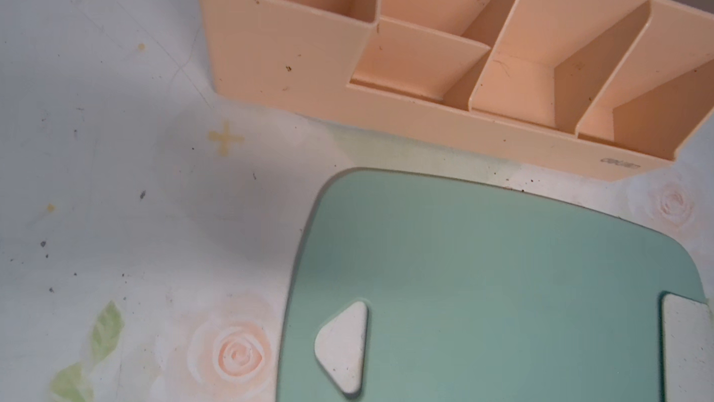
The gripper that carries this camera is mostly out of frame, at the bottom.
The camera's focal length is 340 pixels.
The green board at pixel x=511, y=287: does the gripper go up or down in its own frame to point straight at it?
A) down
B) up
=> A
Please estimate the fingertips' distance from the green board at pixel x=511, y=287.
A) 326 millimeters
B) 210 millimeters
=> B
